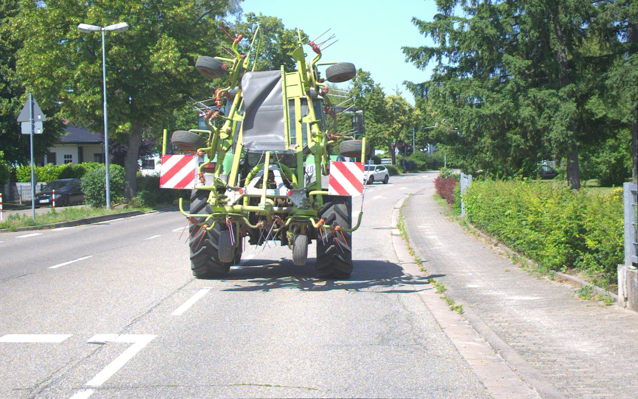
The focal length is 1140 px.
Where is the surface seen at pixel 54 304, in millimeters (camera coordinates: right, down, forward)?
(-3094, 1274, 13417)

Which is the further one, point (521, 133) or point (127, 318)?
point (521, 133)

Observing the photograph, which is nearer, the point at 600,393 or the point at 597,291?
the point at 600,393

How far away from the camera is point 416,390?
8121 millimetres

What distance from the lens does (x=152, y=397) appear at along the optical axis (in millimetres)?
7852

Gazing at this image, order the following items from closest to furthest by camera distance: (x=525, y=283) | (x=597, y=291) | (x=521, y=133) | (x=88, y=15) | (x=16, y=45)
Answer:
(x=597, y=291) < (x=525, y=283) < (x=521, y=133) < (x=88, y=15) < (x=16, y=45)

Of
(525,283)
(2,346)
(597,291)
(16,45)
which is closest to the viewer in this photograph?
(2,346)

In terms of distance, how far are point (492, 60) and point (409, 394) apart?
30956 millimetres

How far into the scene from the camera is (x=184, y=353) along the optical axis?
9785mm

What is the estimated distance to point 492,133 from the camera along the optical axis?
39.3 m

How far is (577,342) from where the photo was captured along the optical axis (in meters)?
10.3

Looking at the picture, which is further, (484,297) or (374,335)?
(484,297)

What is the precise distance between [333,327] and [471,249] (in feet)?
37.4

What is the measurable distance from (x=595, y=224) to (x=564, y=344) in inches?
155

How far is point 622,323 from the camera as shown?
11.3 m

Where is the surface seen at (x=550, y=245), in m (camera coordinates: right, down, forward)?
(3.53, 0.75, 17.23)

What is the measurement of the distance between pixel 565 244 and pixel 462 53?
72.9 feet

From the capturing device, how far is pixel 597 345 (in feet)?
33.1

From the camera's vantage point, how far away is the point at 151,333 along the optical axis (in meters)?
11.0

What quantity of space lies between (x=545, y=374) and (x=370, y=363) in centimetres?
144

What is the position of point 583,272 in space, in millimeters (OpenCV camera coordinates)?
(3617, 1036, 15433)

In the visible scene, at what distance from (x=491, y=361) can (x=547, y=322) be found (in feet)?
7.82

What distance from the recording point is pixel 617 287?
1242 centimetres
